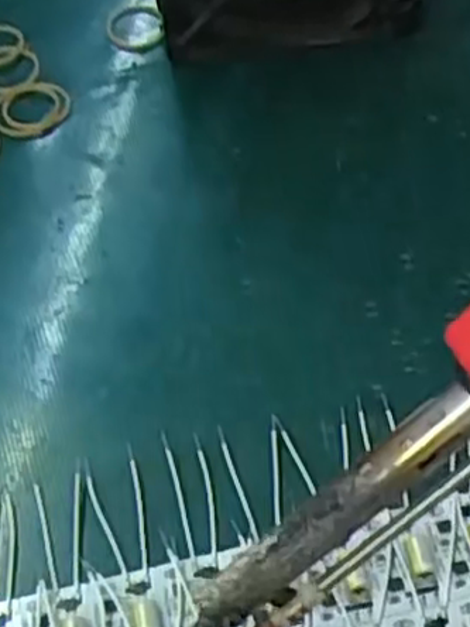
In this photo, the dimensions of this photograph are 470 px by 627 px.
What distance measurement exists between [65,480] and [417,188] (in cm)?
19.1

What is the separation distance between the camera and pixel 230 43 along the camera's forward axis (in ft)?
1.417

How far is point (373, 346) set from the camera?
0.352 m

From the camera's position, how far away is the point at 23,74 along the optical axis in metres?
0.437

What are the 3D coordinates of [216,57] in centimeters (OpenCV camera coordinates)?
(-0.8, -11.4, 43.1)

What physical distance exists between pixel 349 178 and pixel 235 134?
5.3 cm

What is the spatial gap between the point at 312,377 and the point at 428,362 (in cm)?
4.4

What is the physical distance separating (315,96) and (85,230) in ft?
0.408

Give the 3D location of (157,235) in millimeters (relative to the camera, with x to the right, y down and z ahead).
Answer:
(-31, -31, 385)

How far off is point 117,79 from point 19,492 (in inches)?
7.91

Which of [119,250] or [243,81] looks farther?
[243,81]

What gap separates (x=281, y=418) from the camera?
0.332 meters

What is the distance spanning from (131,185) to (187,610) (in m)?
0.185

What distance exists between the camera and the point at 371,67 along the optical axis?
43.8cm

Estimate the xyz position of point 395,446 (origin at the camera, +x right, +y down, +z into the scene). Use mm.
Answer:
(37, 31, 211)

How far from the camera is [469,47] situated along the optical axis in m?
0.443

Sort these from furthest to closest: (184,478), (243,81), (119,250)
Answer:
(243,81), (119,250), (184,478)

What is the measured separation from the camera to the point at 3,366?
1.147 ft

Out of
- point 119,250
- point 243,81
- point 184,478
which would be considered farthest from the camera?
point 243,81

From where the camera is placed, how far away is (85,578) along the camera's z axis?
0.983 ft

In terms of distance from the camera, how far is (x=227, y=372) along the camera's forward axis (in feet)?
1.129
